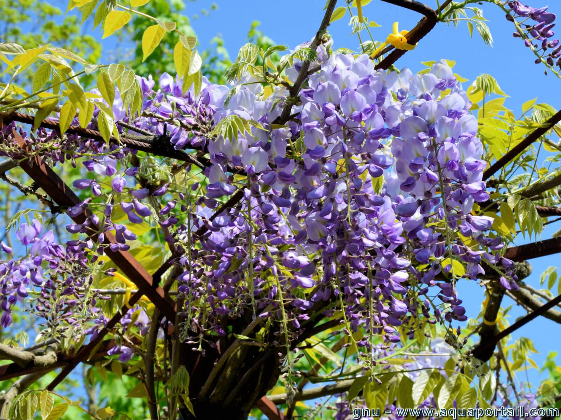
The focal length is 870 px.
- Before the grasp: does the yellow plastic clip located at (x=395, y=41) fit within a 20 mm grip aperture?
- no
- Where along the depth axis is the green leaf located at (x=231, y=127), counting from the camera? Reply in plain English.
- It's 1011 mm away.
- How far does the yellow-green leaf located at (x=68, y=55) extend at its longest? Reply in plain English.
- Somewhere around 55 mm.
